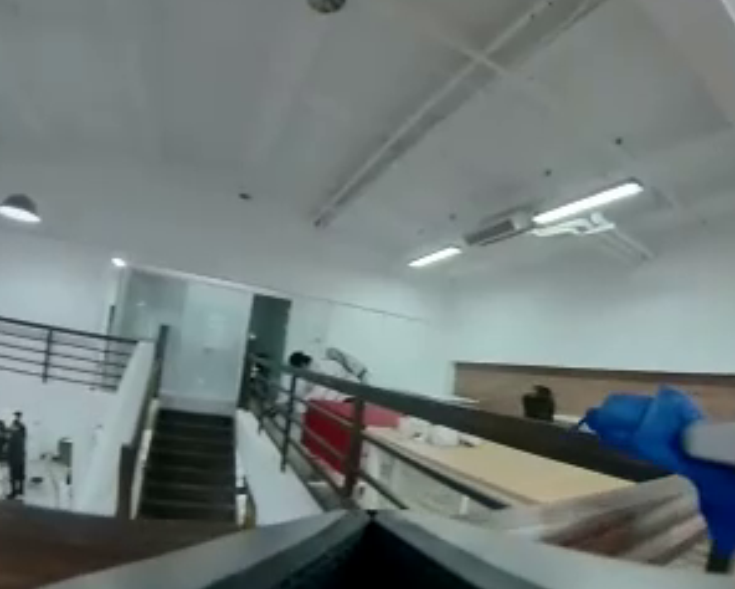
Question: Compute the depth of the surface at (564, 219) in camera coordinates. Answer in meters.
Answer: 3.71

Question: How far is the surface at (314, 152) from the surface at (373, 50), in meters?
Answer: 1.85

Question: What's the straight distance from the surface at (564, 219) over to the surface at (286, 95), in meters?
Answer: 3.15

